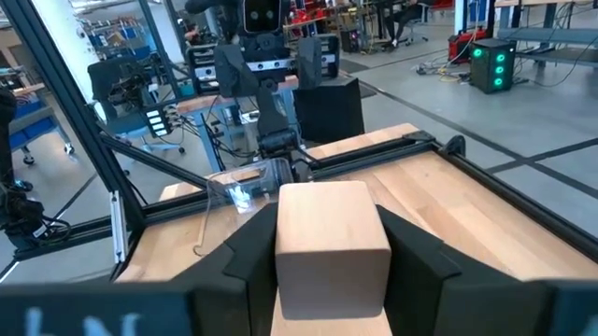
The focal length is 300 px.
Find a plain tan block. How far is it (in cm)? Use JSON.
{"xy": [333, 247], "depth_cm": 7.8}
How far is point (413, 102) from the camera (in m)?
3.496
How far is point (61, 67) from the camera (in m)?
0.536
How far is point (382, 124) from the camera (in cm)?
305.8
